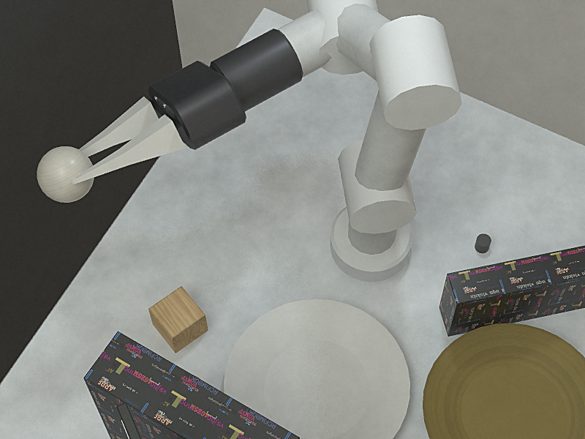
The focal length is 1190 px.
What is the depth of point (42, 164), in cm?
118.3
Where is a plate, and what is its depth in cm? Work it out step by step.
Position in the image: (321, 372)
Edge pixels: (225, 369), (407, 369)
Apparent size = 407 - 225 = 182 px
Actual size ≈ 20.5 cm
Depth = focal length × actual size / apparent size = 1190 × 20.5 / 182 = 134.0 cm
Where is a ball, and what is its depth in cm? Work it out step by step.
Position in the image: (63, 173)
Edge pixels: (65, 146), (65, 202)
Apparent size = 202 - 146 = 56 px
Actual size ≈ 5.5 cm
Depth = focal length × actual size / apparent size = 1190 × 5.5 / 56 = 116.9 cm
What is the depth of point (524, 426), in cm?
132.3
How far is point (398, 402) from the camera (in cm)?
132.5
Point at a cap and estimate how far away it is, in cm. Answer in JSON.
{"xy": [482, 243], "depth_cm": 141.7}
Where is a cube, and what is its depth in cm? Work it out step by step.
Position in the image: (178, 319)
Edge pixels: (164, 298), (193, 340)
Apparent size = √((193 - 164)² + (340 - 298)²) = 51 px
Actual size ≈ 6.0 cm
Depth = focal length × actual size / apparent size = 1190 × 6.0 / 51 = 140.0 cm
